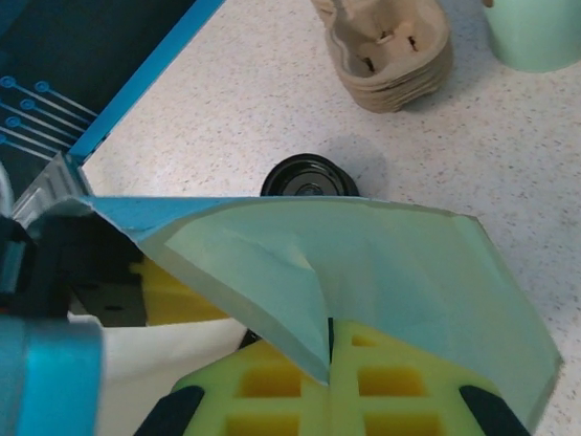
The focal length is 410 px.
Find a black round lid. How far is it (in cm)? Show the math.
Location: (305, 174)
Edge pixels: (269, 175), (347, 175)
Size in pixels = 347 − 269 = 78 px
Actual size ≈ 7.5 cm
Depth = focal length × actual size ÷ size in pixels = 410 × 7.5 ÷ 78 = 39.4 cm
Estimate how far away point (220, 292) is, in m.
0.079
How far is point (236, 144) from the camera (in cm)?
53.2
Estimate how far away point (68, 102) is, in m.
0.672
